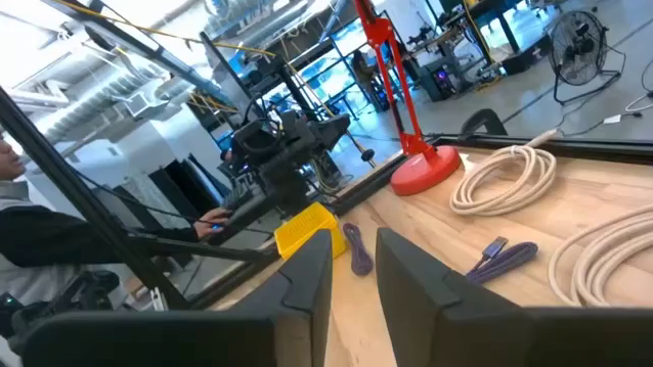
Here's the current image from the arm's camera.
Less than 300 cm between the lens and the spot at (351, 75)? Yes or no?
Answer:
No
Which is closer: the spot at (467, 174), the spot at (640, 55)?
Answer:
The spot at (467, 174)
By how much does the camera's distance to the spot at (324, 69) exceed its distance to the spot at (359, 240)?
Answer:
454.1 cm
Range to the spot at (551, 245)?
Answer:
33.8 cm
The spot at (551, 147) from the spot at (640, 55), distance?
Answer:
308.8 cm
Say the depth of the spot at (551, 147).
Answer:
47.7 cm
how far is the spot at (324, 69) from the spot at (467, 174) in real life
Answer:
488.6 cm
